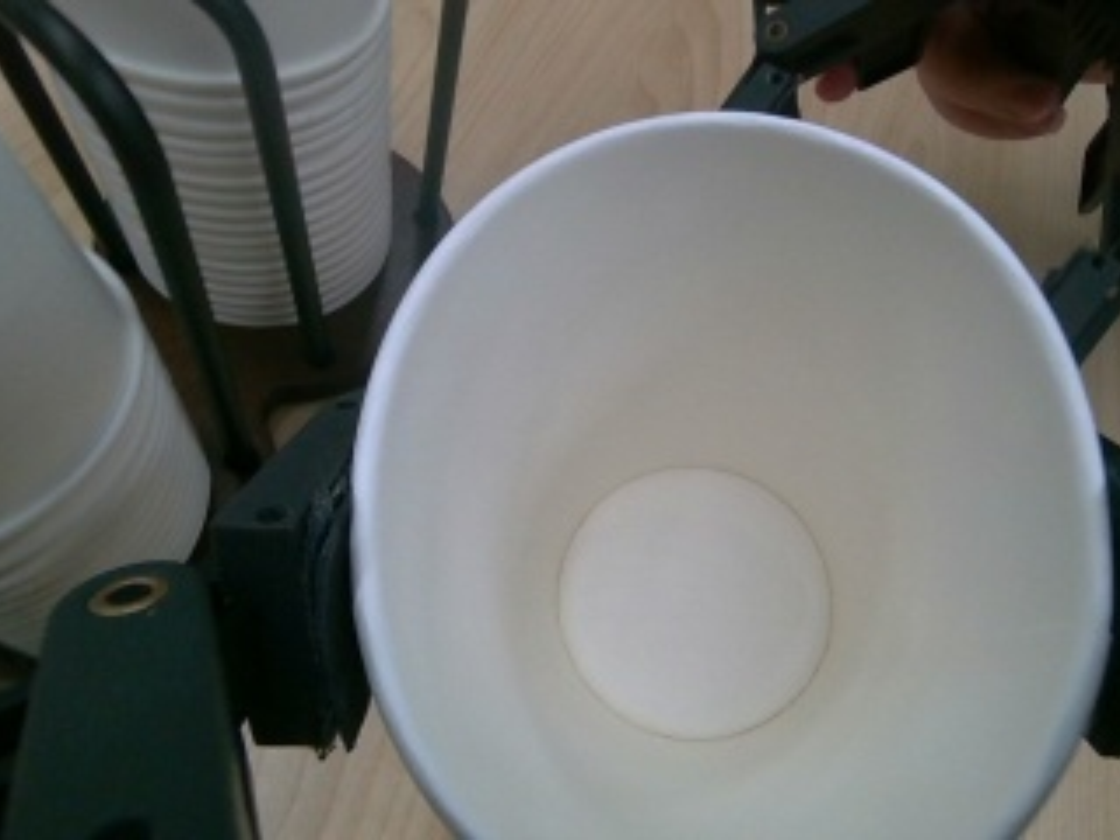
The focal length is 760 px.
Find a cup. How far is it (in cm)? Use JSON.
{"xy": [736, 456], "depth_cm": 12.9}
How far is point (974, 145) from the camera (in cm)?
37.1
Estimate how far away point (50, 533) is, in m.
0.13
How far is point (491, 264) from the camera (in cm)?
7.7
